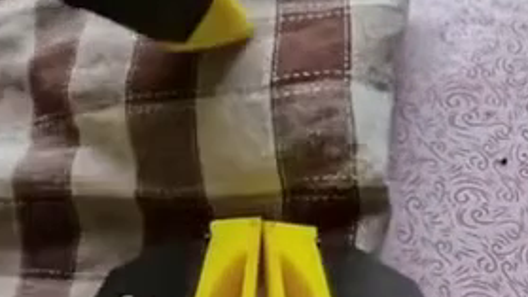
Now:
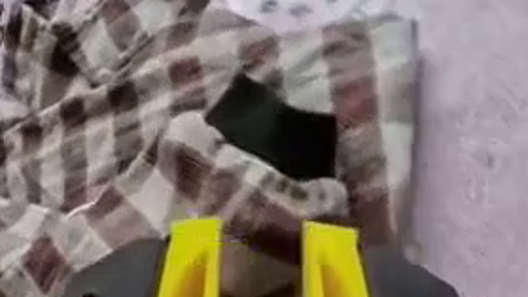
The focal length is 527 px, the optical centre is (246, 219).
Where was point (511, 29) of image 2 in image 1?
out of view
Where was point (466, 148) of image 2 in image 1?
[470, 138]
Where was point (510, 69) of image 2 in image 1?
out of view
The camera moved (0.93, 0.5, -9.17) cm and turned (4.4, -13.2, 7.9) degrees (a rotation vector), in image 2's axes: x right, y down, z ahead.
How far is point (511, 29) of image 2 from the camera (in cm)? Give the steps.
Match in image 1: out of view, so can't triangulate
Depth by eye ≈ 26.2 cm
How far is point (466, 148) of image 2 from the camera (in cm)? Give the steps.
Match in image 1: (470, 138)
Lens distortion: too large to triangulate
Depth by eye ≈ 25.8 cm
